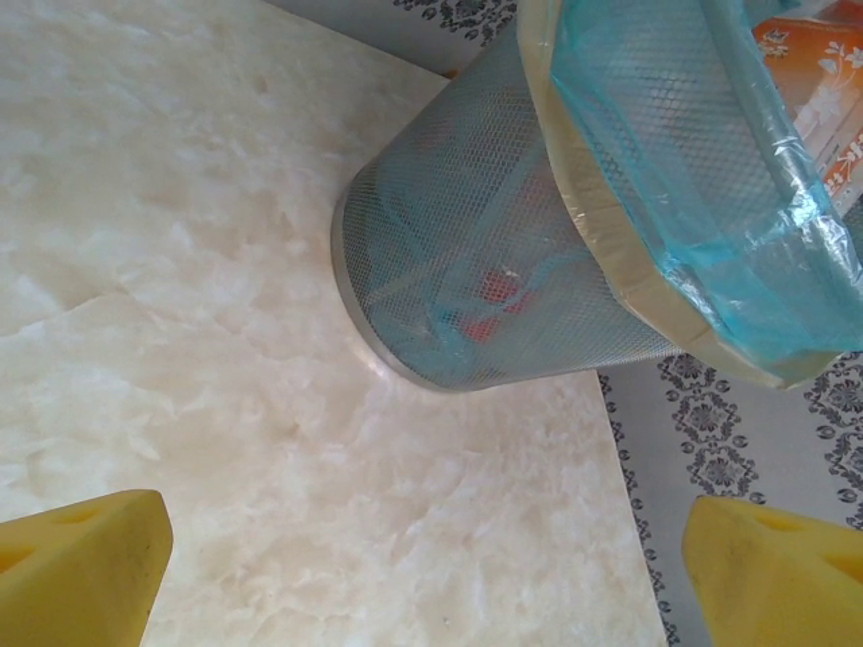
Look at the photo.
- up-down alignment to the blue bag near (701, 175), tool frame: 0.038 meters up
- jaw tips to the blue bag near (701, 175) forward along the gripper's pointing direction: 0.124 meters
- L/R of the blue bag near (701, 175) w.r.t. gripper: right
